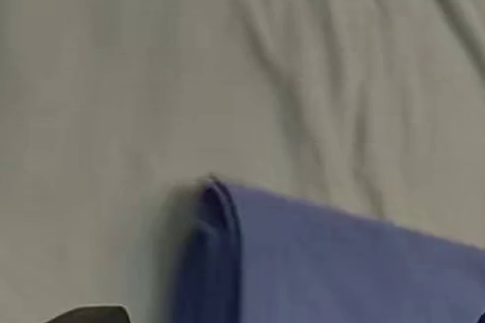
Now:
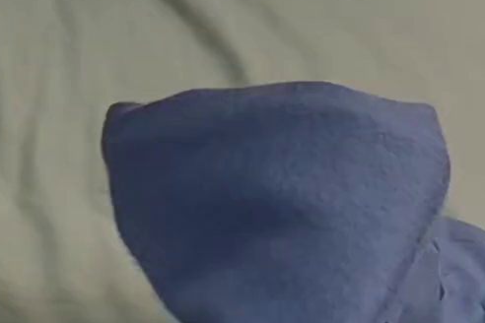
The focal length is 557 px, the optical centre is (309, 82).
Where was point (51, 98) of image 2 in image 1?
[379, 76]
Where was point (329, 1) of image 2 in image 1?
out of view
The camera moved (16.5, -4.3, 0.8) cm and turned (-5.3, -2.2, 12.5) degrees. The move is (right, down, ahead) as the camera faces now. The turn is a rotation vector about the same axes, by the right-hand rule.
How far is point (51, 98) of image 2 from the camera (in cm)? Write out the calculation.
Match in image 1: (379, 76)
Lens distortion: too large to triangulate
Estimated depth ~ 25.3 cm
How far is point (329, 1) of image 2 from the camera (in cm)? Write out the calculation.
Match in image 1: out of view, so can't triangulate
Estimated depth ~ 38.1 cm
